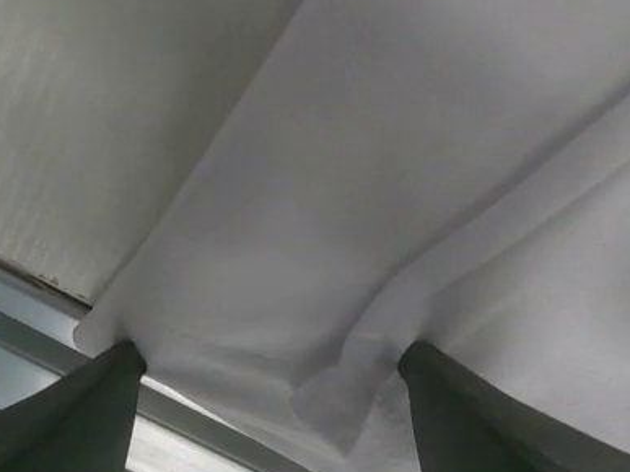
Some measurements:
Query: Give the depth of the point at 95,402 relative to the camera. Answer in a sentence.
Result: In this image, the depth of the point at 95,402 is roughly 0.117 m.
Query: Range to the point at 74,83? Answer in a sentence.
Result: The point at 74,83 sits 0.125 m from the camera.
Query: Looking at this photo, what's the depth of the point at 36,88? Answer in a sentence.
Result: From the viewpoint of this photo, the point at 36,88 is 0.125 m away.
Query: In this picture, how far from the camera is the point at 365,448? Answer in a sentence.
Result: The point at 365,448 lies at roughly 0.160 m from the camera.
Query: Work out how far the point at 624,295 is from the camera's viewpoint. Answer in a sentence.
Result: In this image, the depth of the point at 624,295 is roughly 0.143 m.
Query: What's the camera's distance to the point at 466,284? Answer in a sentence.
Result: The depth of the point at 466,284 is 0.142 m.
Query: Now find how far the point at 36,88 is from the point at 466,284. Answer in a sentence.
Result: Measured point to point, the point at 466,284 and the point at 36,88 are 0.098 m apart.
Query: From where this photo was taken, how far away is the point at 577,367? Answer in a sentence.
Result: In this image, the depth of the point at 577,367 is roughly 0.151 m.
